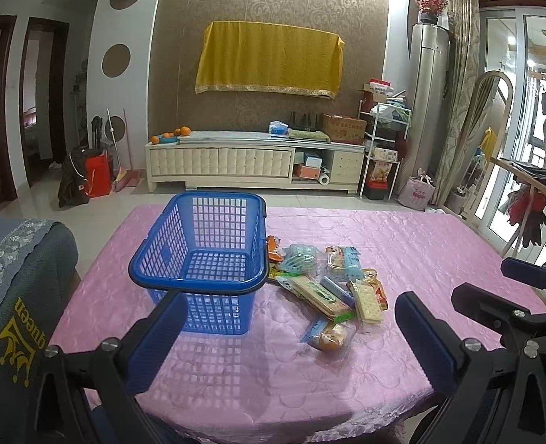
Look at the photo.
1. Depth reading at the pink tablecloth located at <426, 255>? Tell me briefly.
I'd say 0.55 meters.
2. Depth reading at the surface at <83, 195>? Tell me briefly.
I'd say 1.50 meters.
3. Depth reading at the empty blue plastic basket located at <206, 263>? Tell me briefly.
I'd say 0.48 meters.
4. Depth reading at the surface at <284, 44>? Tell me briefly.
I'd say 1.57 meters.
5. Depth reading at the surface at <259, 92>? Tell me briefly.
I'd say 1.82 meters.
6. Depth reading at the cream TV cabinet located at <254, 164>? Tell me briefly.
I'd say 1.78 meters.
